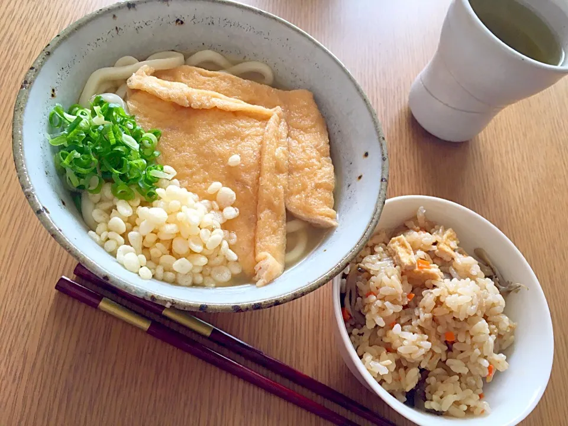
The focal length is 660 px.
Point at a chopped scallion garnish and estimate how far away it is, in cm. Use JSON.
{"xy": [106, 149], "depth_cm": 29.1}
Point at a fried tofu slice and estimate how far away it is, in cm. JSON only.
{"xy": [211, 155], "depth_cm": 31.6}
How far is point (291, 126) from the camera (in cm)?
33.7
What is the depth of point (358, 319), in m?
0.309
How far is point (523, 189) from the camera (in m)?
0.368
